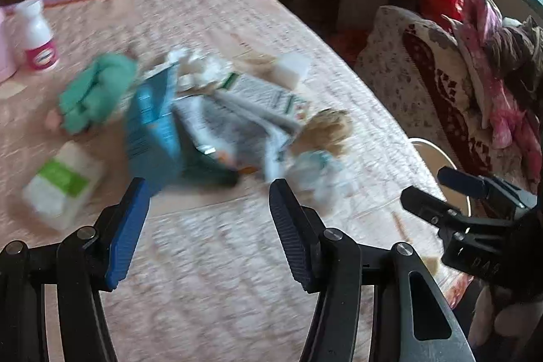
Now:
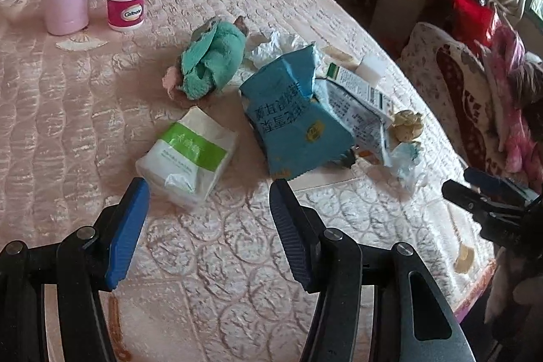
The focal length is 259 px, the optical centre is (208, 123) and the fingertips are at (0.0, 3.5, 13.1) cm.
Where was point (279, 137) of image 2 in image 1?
[139, 161]
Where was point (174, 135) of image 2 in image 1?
[48, 169]
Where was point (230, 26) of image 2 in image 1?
[113, 58]
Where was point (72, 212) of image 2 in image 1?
out of view
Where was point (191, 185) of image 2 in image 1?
[58, 211]
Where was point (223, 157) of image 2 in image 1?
[87, 185]
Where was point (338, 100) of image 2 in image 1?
[210, 117]
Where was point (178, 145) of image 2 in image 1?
[51, 177]
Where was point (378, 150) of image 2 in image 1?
[261, 165]
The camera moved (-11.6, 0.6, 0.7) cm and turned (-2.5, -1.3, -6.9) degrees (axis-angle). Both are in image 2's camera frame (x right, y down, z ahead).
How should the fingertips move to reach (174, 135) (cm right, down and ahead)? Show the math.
Same point in image 1: (48, 169)
Lens distortion: too large to triangulate
Depth ≈ 19.2 cm
Right of the camera = (x − centre x) × depth ÷ focal length = (174 − 208) × 19.2 ÷ 259 = -2.5 cm
Down from the camera = (y − centre y) × depth ÷ focal length = (135 − 123) × 19.2 ÷ 259 = 0.9 cm
From the fingertips = (right, down, depth) − fingertips = (-2.5, 0.9, 19.2) − (0.0, 3.5, 13.1) = (-2.5, -2.6, 6.1) cm
Between the fingers? no
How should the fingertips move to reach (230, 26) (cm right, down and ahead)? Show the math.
Same point in image 1: (113, 58)
Lens distortion: too large to triangulate
Depth ≈ 26.5 cm
Right of the camera ≈ 2.4 cm
Down from the camera ≈ -10.4 cm
From the fingertips = (right, down, depth) − fingertips = (2.4, -10.4, 26.5) − (0.0, 3.5, 13.1) = (2.4, -13.9, 13.4) cm
Between the fingers? no
